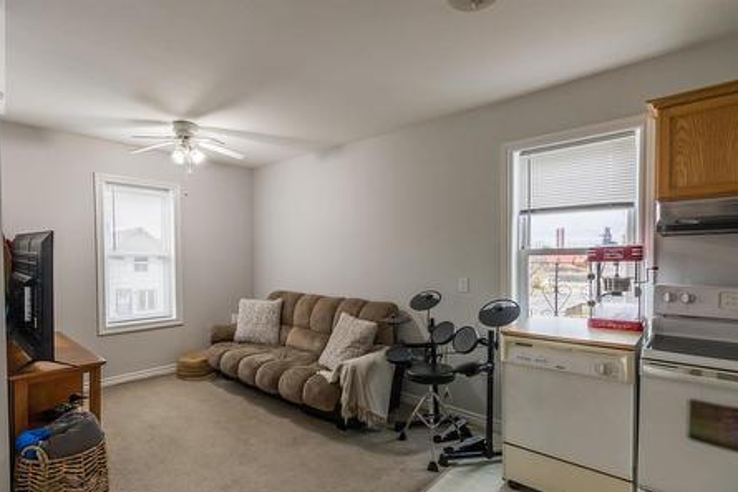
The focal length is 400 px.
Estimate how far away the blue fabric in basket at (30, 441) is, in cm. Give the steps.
Edge pixels: (14, 446), (49, 429)
Real size: about 18.9 cm
Size in pixels = sqrt((49 - 14)^2 + (446 - 429)^2) = 39 px
Depth = focal length * real size / size in pixels = 400 * 18.9 / 39 = 193.8 cm
